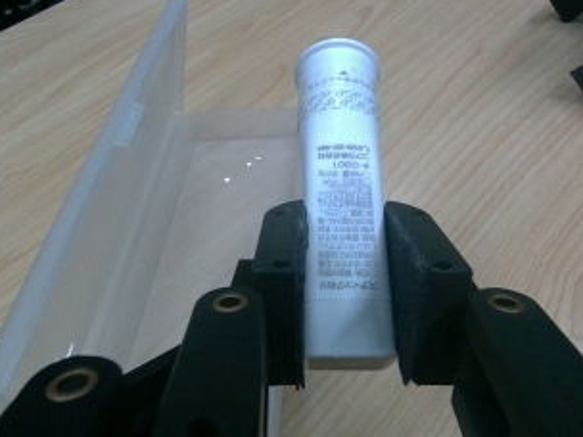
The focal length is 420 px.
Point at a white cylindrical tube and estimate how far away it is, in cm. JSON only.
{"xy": [348, 309], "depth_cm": 9.2}
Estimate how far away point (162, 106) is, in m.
0.190
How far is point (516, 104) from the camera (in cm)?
23.6
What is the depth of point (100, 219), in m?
0.130
